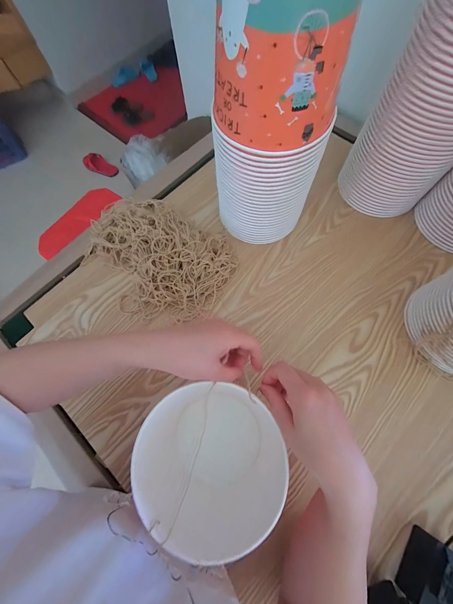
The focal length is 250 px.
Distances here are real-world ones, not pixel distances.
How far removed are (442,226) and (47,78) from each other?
2.336m

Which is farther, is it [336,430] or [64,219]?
[64,219]

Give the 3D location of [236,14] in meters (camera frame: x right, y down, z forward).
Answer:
(0.009, -0.250, 0.215)

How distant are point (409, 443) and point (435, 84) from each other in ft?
1.682

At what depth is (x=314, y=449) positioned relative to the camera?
0.729 ft

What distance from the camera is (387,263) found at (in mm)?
468

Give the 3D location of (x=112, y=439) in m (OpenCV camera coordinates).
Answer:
(-0.182, 0.220, 0.395)

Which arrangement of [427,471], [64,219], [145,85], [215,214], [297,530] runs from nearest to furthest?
[297,530], [427,471], [215,214], [64,219], [145,85]

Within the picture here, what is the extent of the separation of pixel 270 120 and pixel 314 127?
0.058 metres

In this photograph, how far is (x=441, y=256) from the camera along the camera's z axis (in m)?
0.470

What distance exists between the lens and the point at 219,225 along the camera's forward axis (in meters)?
0.514

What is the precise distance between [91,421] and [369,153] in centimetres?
66.7

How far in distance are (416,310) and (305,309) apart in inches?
7.16

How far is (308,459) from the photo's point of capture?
223 millimetres

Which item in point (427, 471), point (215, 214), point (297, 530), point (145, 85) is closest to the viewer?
point (297, 530)

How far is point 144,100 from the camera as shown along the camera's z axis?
191.2cm

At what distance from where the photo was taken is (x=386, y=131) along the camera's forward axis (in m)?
0.403

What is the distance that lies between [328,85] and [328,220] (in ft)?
0.908

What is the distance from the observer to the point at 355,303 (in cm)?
44.6

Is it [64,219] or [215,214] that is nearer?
[215,214]

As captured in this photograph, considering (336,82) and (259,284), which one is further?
(259,284)

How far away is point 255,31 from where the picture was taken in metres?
0.215

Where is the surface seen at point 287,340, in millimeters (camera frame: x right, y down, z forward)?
(105, 68, 429)
